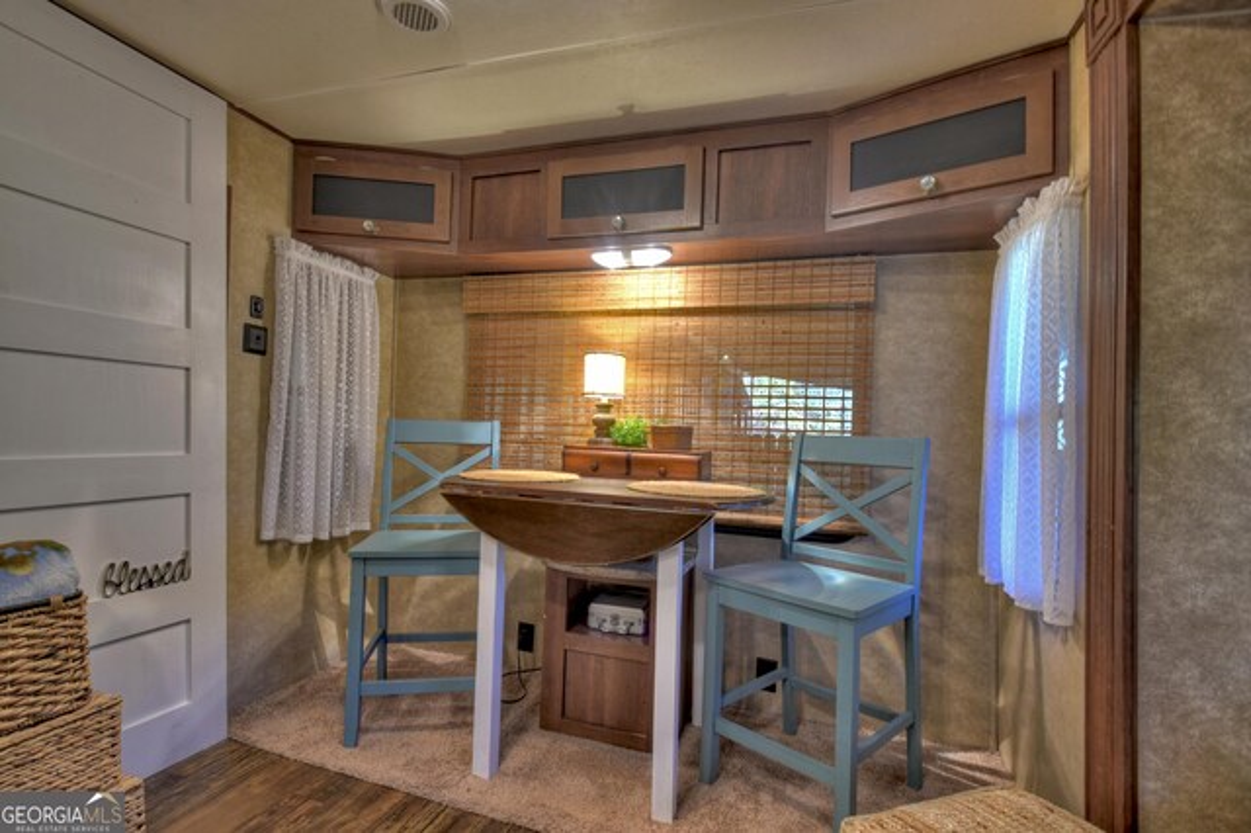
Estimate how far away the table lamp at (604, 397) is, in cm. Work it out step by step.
Opposite edges: (604, 352), (604, 443)
Real size ≈ 35.2 cm
Apparent size = 443 − 352 = 91 px
Focal length ≈ 620 px
Distance = focal length × real size ÷ apparent size = 620 × 35.2 ÷ 91 = 239.8 cm
